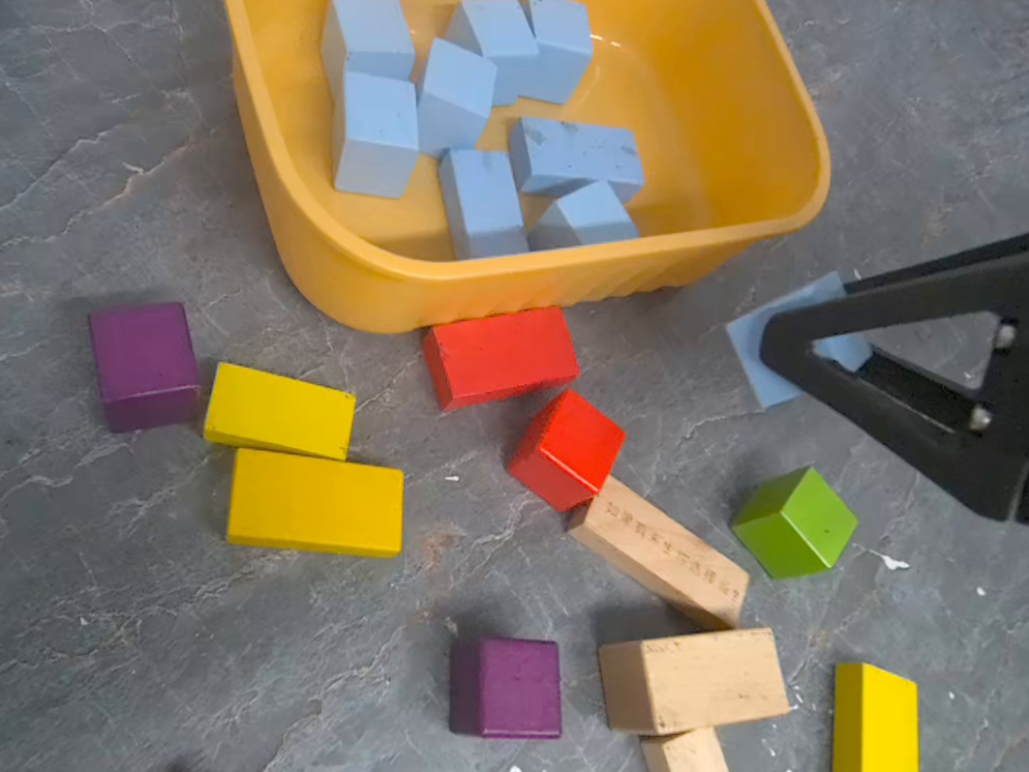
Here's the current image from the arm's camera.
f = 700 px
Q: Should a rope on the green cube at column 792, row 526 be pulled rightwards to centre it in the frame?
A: No
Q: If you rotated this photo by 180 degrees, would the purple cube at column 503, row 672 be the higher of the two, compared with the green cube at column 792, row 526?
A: Yes
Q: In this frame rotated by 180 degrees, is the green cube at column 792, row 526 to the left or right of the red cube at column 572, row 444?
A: Left
